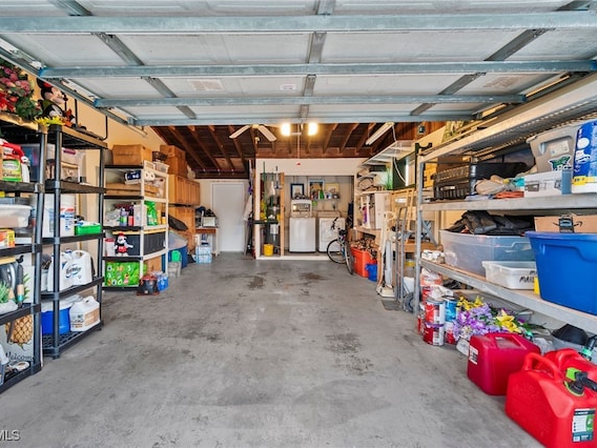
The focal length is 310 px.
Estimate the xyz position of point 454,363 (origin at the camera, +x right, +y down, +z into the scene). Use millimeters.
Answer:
(1256, 1126, 2575)

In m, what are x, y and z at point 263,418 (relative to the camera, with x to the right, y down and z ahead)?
(-0.21, 1.14, 1.82)

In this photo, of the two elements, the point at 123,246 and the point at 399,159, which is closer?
the point at 123,246

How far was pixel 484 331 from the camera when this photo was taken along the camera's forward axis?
8.45 ft

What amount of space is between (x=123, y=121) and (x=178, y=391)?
287 cm

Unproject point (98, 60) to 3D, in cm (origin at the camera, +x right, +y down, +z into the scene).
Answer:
(-144, -117, 216)

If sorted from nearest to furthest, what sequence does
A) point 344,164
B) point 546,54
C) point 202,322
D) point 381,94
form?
point 546,54, point 381,94, point 202,322, point 344,164

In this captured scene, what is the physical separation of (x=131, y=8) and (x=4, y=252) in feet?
5.62

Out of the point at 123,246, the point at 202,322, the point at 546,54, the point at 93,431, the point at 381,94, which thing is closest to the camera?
the point at 93,431

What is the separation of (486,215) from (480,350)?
1.17m

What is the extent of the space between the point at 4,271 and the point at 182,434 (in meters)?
1.68

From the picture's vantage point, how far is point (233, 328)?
10.7 ft

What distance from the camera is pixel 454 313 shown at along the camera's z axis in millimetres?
2887

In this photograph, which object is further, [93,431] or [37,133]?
[37,133]

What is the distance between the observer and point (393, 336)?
3.13 m

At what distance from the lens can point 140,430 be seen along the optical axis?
5.52ft

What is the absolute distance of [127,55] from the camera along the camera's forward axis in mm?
2064

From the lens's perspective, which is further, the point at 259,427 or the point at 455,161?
the point at 455,161

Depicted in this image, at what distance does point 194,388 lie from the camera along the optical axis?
2.12 meters

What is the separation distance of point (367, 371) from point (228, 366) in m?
1.08

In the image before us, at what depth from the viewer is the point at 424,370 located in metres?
2.45

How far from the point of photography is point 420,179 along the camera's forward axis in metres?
3.61

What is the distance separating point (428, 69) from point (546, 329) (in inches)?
87.6
